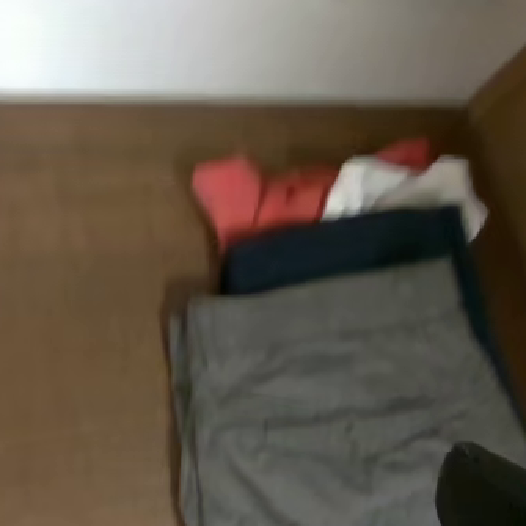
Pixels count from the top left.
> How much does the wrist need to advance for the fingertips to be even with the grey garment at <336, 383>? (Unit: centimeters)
22.7 centimeters in the pointing direction.
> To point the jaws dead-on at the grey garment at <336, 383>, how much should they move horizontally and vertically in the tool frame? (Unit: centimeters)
Shift 9.5 centimeters right and 14.5 centimeters down.
